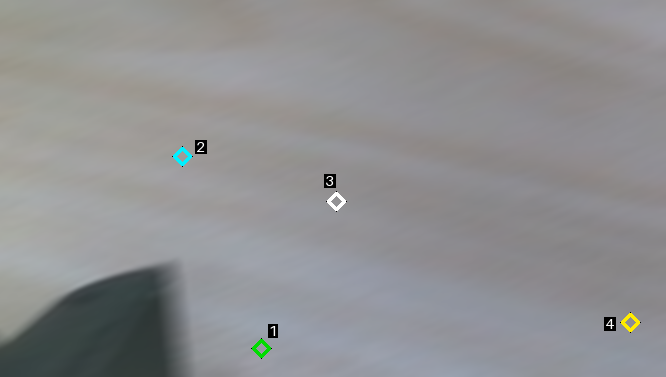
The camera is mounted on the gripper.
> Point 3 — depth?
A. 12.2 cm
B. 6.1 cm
A
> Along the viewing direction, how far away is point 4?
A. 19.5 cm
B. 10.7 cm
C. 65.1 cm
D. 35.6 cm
B
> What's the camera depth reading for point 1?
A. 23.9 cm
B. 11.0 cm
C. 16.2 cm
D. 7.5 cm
B
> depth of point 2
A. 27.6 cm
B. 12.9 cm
B
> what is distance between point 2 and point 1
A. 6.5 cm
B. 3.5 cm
B
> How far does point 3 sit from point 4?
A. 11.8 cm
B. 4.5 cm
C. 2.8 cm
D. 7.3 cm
B
